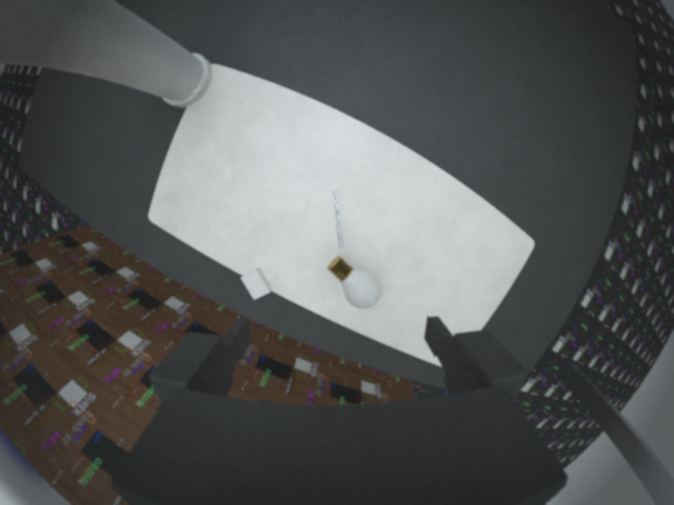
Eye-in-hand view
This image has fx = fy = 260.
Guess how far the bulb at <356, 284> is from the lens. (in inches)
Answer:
~13.2 in
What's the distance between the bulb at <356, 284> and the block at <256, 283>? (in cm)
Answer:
~14.9 cm
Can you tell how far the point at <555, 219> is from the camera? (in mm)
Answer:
~347 mm
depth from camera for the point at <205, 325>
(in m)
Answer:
~0.735 m
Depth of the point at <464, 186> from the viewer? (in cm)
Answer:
~34.1 cm
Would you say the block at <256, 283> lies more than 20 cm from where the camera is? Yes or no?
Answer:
yes
